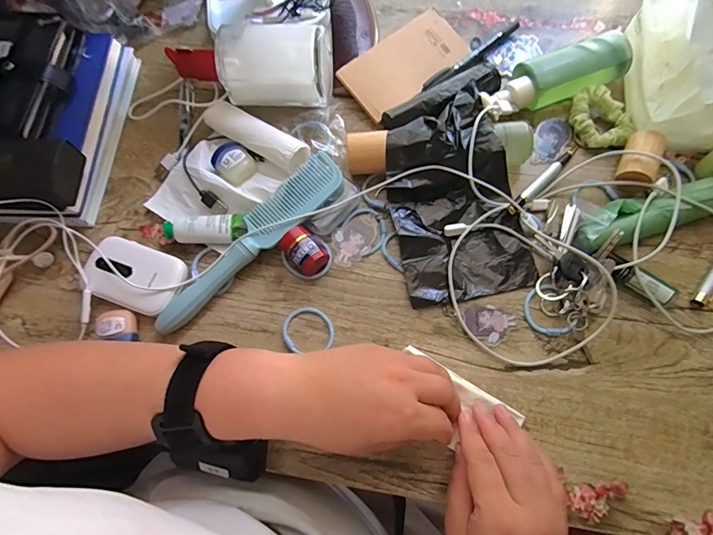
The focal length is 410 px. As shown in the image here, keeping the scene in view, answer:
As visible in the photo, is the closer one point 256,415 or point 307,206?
point 256,415

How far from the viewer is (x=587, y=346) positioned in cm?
34.9

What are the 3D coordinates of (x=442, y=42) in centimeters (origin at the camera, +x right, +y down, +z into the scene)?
(9.6, -24.8, 45.7)

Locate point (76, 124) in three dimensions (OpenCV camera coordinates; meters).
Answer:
(-0.278, -0.142, 0.429)

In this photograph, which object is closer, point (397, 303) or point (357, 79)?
point (397, 303)

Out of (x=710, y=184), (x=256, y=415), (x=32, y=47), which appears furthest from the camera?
(x=32, y=47)

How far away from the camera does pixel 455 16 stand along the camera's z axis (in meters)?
0.482

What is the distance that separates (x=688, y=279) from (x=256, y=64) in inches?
18.23

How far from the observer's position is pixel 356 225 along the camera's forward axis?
0.404m

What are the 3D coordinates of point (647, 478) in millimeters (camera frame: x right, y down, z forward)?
(236, 172, 311)

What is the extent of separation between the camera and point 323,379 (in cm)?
27.2

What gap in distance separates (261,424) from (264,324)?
12.8 centimetres

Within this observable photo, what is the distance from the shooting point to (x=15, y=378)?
0.286 m

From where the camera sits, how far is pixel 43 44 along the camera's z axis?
43.2cm

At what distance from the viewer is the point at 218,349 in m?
0.295

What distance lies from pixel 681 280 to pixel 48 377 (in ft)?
1.707

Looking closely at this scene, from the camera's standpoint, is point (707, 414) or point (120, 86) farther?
point (120, 86)

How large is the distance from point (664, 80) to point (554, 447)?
350 millimetres

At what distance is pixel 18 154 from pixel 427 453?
445mm

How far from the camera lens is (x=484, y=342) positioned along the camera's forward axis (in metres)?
0.358

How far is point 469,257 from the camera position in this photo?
1.267 feet

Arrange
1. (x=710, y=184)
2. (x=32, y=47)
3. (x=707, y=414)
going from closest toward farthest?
(x=707, y=414), (x=710, y=184), (x=32, y=47)

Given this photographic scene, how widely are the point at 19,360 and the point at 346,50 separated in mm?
420
